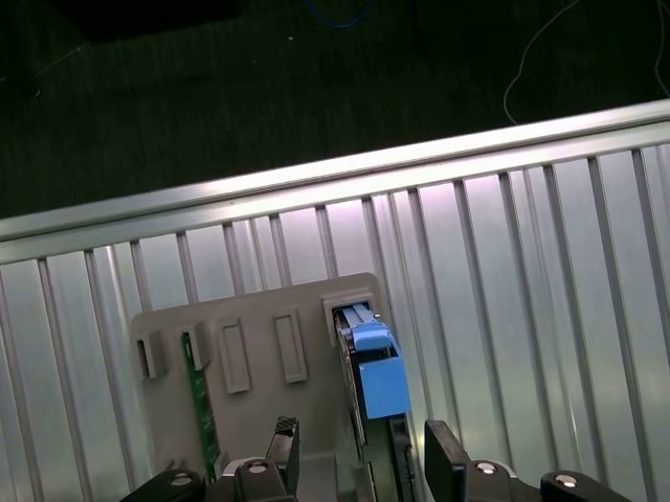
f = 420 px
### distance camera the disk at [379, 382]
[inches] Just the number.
7.6

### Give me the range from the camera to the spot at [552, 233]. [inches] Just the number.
14.0

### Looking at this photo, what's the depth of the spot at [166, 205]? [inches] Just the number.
13.6

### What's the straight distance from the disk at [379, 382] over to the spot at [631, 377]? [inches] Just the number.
11.6

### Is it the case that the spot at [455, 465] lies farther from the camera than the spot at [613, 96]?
No.

